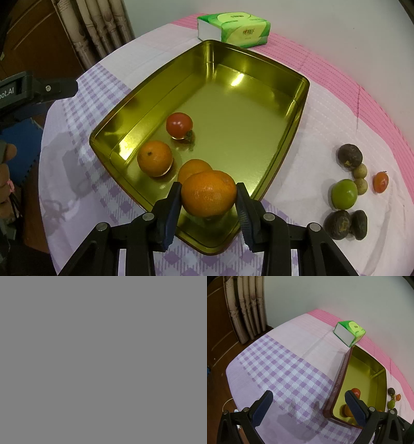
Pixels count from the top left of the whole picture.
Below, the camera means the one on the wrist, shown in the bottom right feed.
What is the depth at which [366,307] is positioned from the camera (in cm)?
32.5

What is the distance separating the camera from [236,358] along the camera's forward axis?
20.3 cm

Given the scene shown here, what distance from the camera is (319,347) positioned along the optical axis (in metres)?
0.285

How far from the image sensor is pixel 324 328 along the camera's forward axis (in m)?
0.363

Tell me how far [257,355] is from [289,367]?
111mm

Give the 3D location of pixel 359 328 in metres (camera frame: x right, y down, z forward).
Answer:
(0.220, -0.146, 0.323)

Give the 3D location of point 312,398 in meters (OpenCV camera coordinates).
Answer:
(0.004, 0.089, 0.188)

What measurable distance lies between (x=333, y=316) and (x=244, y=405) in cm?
57.5

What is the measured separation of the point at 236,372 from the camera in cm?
17.8

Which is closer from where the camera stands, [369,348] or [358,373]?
[358,373]

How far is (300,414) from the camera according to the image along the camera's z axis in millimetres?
163

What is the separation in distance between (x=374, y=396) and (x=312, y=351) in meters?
0.269

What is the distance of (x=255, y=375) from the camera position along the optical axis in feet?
0.627

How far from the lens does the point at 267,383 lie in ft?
0.616

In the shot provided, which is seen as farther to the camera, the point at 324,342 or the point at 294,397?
the point at 324,342

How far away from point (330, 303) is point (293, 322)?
0.926 ft

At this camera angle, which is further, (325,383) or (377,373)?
(377,373)
